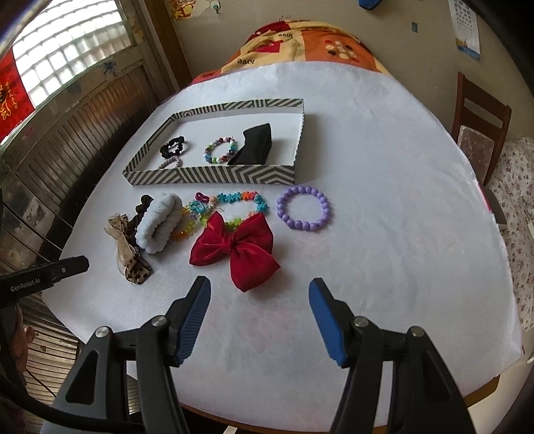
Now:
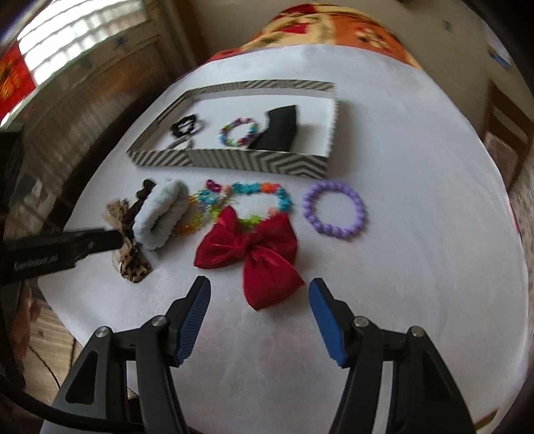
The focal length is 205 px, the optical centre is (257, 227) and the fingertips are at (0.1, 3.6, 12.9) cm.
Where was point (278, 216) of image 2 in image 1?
[254, 216]
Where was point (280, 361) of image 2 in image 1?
[267, 336]
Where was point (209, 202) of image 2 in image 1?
[199, 211]
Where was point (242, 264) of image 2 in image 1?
[229, 257]
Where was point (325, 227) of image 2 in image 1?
[296, 223]
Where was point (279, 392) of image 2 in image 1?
[269, 364]
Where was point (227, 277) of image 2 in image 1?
[217, 269]
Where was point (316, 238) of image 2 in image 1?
[289, 232]
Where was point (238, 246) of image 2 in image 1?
[225, 244]
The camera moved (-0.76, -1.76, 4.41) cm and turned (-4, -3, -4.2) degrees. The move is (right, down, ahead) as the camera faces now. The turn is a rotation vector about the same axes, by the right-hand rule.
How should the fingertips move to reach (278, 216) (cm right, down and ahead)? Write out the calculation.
Match in image 1: (254, 216)
Lens distortion: small
Corrected for the turn = (254, 216) rotated by (4, 3, 4.2) degrees = (266, 202)
Disparity in y = 202 - 216 = -14 px
Pixels from centre = 202 - 227 = -25 px
Depth = (focal length * move down - pixels from centre * move ahead) / disparity = (205 * (-1.76) - (-25) * 4.41) / (-14) = (-360.8 - (-110.25)) / (-14) = -250.55 / (-14) = 17.9 cm
Right of the camera = (x - centre x) * depth / focal length = (278 - 257) * 17.9 / 205 = 1.8 cm
Down from the camera = (y - centre y) * depth / focal length = (216 - 227) * 17.9 / 205 = -1.0 cm
From the fingertips = (right, down, depth) - fingertips = (1.8, -1.0, 17.9) - (0.1, 3.6, 12.9) = (1.7, -4.6, 5.0) cm
Between the fingers? no
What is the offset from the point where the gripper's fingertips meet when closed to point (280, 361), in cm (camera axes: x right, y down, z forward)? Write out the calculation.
Match in image 1: (267, 336)
Lens distortion: too large to triangulate
Depth by eye ~ 14.5 cm
Right of the camera ~ 1.9 cm
Down from the camera ~ 11.2 cm
From the fingertips = (right, down, depth) - fingertips = (1.9, 11.2, 14.5) - (0.1, 3.6, 12.9) = (1.8, 7.6, 1.6) cm
Between the fingers? no
